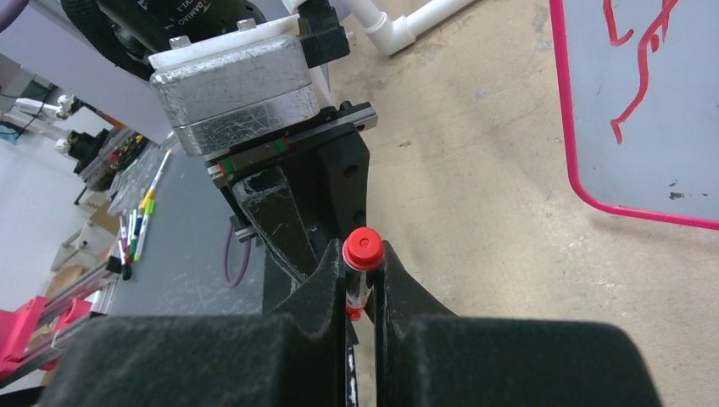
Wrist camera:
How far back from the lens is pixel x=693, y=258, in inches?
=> Approx. 8.1 in.
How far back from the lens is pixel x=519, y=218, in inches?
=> Approx. 10.9 in.
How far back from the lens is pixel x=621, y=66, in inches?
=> Approx. 6.7 in.
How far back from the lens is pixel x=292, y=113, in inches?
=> Approx. 4.2 in.
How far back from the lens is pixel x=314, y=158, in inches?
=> Approx. 6.4 in.
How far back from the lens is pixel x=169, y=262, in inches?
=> Approx. 22.9 in.
